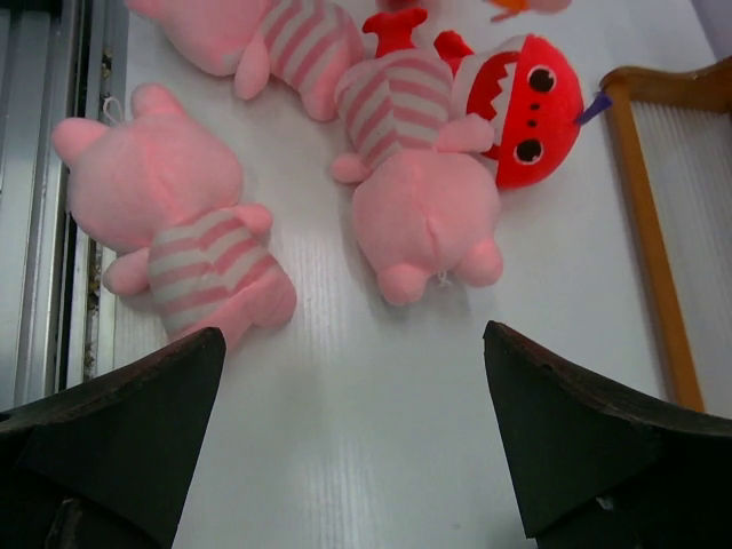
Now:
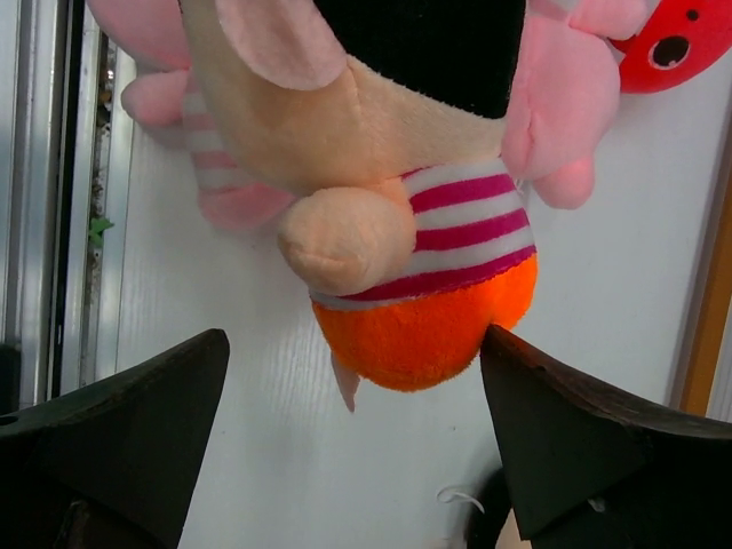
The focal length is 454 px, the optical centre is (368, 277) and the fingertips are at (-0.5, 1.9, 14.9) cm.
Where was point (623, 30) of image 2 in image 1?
[481, 145]
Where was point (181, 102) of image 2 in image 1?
[146, 270]
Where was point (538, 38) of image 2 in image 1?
[415, 163]
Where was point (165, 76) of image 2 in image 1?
[133, 254]
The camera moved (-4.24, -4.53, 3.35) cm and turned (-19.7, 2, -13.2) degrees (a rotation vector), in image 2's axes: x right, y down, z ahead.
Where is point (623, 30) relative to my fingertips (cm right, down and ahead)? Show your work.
In image 1: (481, 145)
Lens distortion: small
Corrected for the turn = (481, 145) rotated by (19.7, -2, 13.2) degrees = (533, -12)
Shift in x = 533 - 623 = -90 px
Pixels from centre = 533 - 368 = 165 px
Depth = (focal length * move right - pixels from centre * move ahead) / shift = (454 * (-4.24) - 165 * 3.35) / (-90) = (-1924.96 - 552.75) / (-90) = -2477.71 / (-90) = 27.5 cm
Right of the camera: about 15.8 cm
Down from the camera: about -15.3 cm
From the fingertips = (right, down, depth) - fingertips = (15.8, -15.3, 27.5) - (-0.5, 1.9, 14.9) = (16.3, -17.2, 12.6) cm
Between the fingers? no
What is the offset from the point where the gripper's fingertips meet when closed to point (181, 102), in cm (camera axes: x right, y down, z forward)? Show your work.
In image 1: (146, 270)
Lens distortion: small
Corrected for the turn = (146, 270) rotated by (19.7, -2, 13.2) degrees = (132, 46)
Shift in y = 46 - 102 = -56 px
Pixels from centre = 46 - 277 = -231 px
Depth = (focal length * move down - pixels from centre * move ahead) / shift = (454 * (-4.53) - (-231) * 3.35) / (-56) = (-2056.62 - (-773.85)) / (-56) = -1282.77 / (-56) = 22.9 cm
Right of the camera: about -9.6 cm
Down from the camera: about -9.0 cm
From the fingertips = (right, down, depth) - fingertips = (-9.6, -9.0, 22.9) - (-0.5, 1.9, 14.9) = (-9.1, -10.9, 8.0) cm
Between the fingers? no
